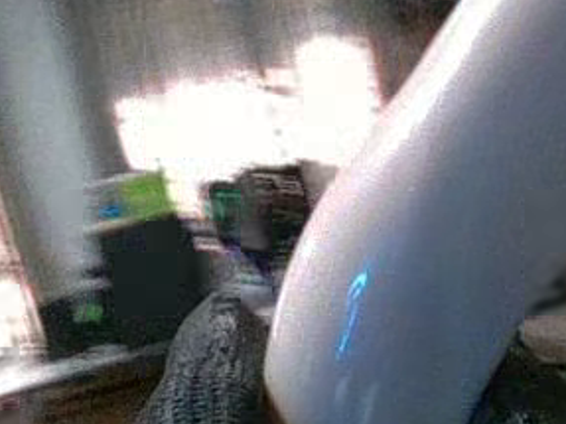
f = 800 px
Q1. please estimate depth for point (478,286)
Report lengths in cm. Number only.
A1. 7.1

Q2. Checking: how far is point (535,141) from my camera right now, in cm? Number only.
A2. 7.3

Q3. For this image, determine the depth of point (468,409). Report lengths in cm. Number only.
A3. 7.1

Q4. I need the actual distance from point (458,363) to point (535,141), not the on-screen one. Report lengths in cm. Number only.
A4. 2.1

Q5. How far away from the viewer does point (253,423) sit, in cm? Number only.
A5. 7.4

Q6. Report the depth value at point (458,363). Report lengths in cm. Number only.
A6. 7.0

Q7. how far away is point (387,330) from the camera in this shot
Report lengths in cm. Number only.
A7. 7.1

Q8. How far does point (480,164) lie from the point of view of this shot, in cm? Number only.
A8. 7.3

